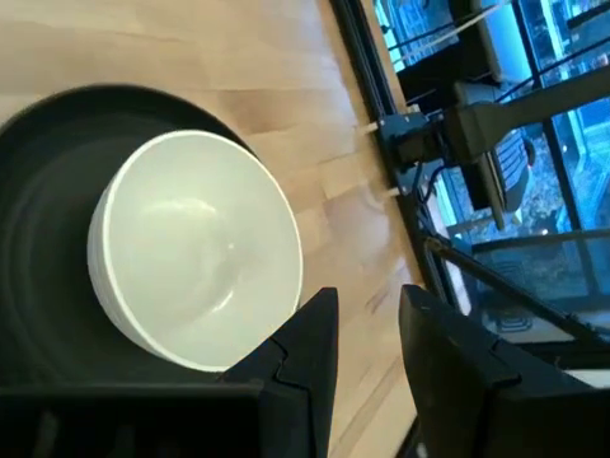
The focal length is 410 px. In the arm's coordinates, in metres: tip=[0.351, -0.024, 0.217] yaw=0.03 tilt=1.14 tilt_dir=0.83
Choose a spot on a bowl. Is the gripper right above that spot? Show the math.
Bowl: pixel (196, 249)
Where the gripper would land: (19, 347)
Offset right in the picture ≈ 0.093 m
Offset up in the picture ≈ 0.078 m
Picture right, in the arm's axes = (cos(yaw), sin(yaw)) = (cos(0.03), sin(0.03)) = (1.000, 0.030)
Picture up, in the arm's axes = (-sin(yaw), cos(yaw)) = (-0.030, 1.000)
Move = offset right * picture right + offset up * picture up = 0.093 * (1.000, 0.030) + 0.078 * (-0.030, 1.000) = (0.091, 0.081) m
New position = tip + move = (0.351, -0.024) + (0.091, 0.081) = (0.442, 0.057) m
Length of the move = sqrt(0.091^2 + 0.081^2) = 0.122 m
Lined up (within 0.02 m)? 0.122 >= 0.02, so no
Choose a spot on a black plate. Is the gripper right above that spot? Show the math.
Black plate: pixel (37, 335)
Where the gripper would land: (19, 347)
Offset right in the picture ≈ 0.009 m
Offset up in the picture ≈ 0.008 m
Picture right, in the arm's axes = (cos(yaw), sin(yaw)) = (cos(0.03), sin(0.03)) = (1.000, 0.030)
Picture up, in the arm's axes = (-sin(yaw), cos(yaw)) = (-0.030, 1.000)
Move = offset right * picture right + offset up * picture up = 0.009 * (1.000, 0.030) + 0.008 * (-0.030, 1.000) = (0.009, 0.008) m
New position = tip + move = (0.351, -0.024) + (0.009, 0.008) = (0.360, -0.016) m
Length of the move = sqrt(0.009^2 + 0.008^2) = 0.012 m
Lined up (within 0.02 m)? 0.012 < 0.02, so yes
